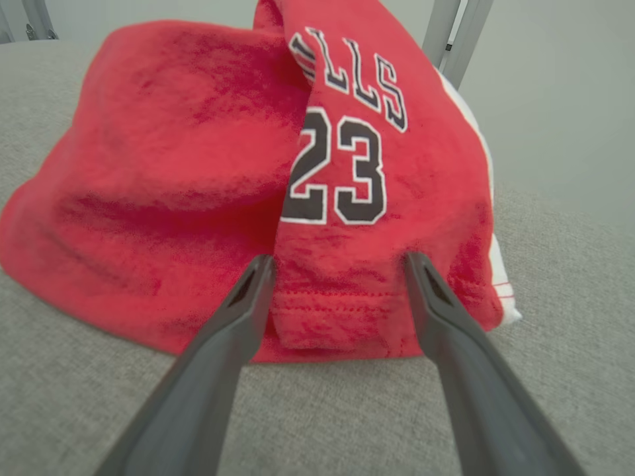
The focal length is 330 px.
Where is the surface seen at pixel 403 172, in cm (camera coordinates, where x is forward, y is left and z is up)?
(10.6, -2.8, 2.2)

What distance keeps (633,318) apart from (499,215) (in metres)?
0.094

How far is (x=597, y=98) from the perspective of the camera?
1.439 ft

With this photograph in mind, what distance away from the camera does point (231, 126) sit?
11.5 centimetres

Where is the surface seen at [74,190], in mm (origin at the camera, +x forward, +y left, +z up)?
(109, 81, 16)

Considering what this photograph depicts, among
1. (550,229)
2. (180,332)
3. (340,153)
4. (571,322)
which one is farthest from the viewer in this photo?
(550,229)

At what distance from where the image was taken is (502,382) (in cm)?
6.3

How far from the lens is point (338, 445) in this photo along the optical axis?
109 millimetres

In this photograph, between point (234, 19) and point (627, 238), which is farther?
point (234, 19)

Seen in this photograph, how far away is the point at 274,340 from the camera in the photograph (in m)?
0.123

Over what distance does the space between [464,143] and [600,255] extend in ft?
0.560

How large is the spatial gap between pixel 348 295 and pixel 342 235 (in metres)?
0.021

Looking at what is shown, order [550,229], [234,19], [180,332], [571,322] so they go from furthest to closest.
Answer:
[234,19] > [550,229] > [571,322] > [180,332]

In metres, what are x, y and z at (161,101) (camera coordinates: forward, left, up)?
(0.111, 0.053, 0.047)

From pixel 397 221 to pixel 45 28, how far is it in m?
1.210

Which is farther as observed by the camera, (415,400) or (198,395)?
(415,400)

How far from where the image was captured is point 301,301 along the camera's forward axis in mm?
106

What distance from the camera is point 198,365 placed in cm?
7.0

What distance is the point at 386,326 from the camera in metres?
0.113

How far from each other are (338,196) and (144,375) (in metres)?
0.095

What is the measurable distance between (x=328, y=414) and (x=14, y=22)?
4.039 ft

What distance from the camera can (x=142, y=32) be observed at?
11.1cm

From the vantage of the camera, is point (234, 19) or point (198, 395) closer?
point (198, 395)
